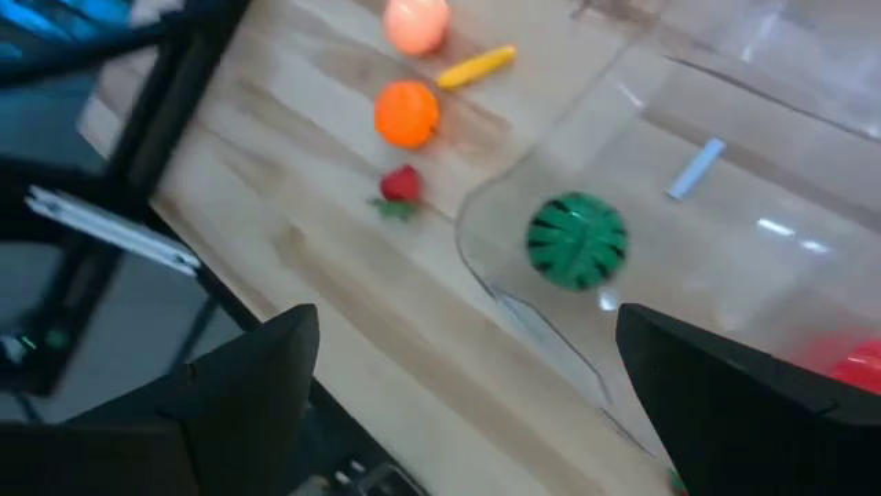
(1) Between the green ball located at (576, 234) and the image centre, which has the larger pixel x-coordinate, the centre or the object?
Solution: The object.
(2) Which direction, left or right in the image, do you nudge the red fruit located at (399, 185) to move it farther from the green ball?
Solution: Left.
